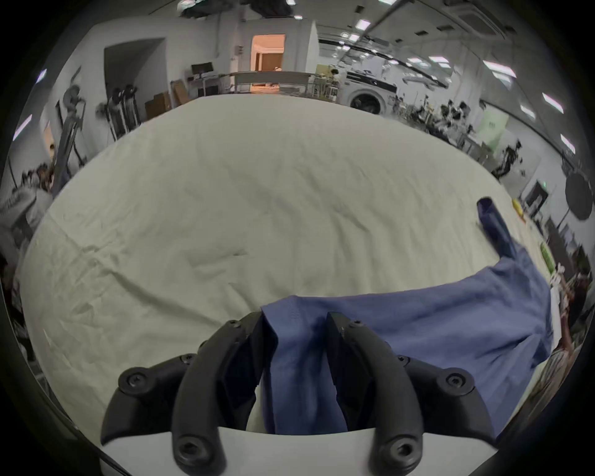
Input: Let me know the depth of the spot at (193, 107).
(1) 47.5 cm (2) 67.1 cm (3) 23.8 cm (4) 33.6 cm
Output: (1) 47.5 cm
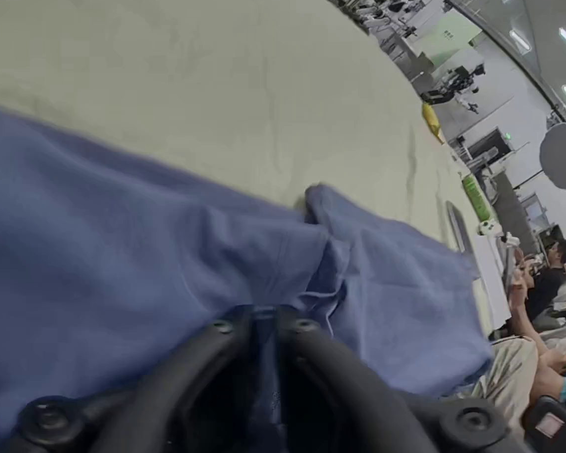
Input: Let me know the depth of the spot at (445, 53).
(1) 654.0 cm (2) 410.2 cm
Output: (2) 410.2 cm
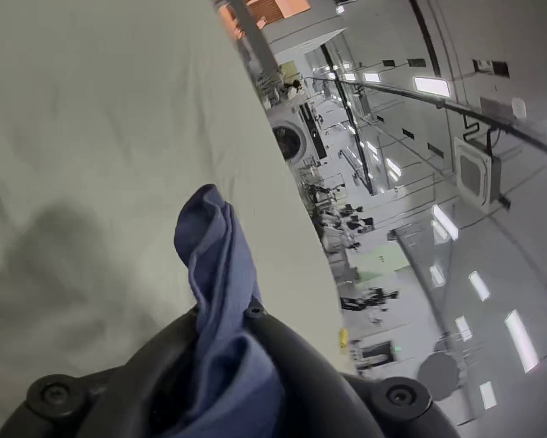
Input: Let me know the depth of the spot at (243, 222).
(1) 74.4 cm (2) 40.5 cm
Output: (2) 40.5 cm
